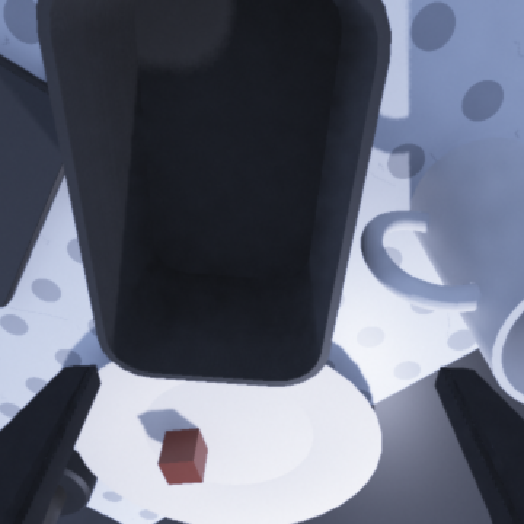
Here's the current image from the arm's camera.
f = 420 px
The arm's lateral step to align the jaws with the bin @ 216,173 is 3 cm left.
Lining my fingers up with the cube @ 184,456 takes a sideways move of 6 cm left.
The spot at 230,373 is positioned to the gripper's left.
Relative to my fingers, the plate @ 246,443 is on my left.
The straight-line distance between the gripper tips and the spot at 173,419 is 27 cm.
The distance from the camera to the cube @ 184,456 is 32 cm.
